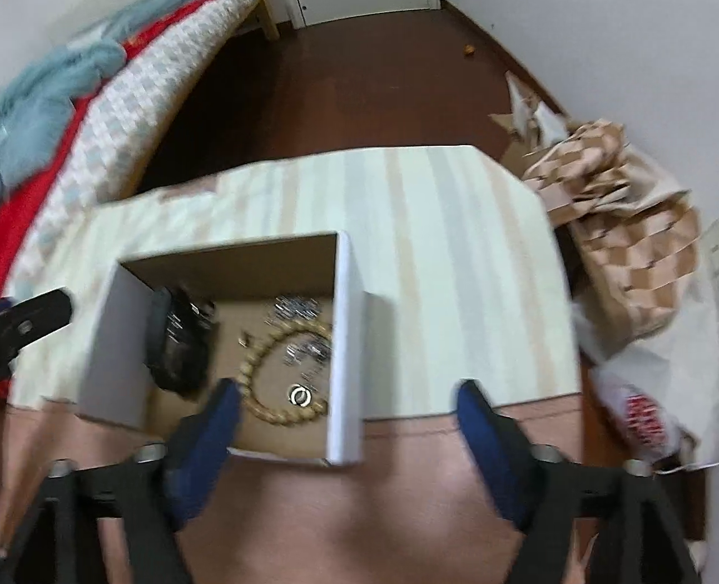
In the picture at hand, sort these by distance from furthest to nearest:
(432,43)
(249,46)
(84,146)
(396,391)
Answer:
(249,46)
(432,43)
(84,146)
(396,391)

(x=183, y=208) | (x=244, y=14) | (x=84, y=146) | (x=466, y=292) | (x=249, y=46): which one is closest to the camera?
(x=466, y=292)

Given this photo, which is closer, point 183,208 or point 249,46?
point 183,208

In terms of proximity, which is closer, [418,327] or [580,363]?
[418,327]

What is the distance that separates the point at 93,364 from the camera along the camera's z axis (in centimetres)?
17.6

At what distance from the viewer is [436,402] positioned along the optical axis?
20.1 centimetres

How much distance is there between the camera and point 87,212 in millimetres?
353

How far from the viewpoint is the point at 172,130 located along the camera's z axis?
1.239 meters

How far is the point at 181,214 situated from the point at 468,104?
107.7cm

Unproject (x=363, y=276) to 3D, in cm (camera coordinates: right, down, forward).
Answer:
(0.3, -1.1, 24.9)

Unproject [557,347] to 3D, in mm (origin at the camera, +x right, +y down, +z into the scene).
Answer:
(134, 37, 202)

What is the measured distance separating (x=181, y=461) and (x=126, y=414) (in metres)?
0.194

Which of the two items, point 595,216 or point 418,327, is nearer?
point 418,327

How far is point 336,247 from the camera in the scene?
0.194 metres

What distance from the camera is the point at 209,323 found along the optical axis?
9.82 inches

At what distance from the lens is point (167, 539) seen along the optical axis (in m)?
0.045

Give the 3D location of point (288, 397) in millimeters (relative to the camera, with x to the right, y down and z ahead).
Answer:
(-46, 69, 214)

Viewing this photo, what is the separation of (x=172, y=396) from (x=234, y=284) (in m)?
0.101

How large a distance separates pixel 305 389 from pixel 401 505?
0.318 ft

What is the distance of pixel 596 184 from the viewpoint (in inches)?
18.13

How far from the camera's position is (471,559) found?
0.494 feet

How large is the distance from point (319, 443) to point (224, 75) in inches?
73.78

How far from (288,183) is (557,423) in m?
0.293
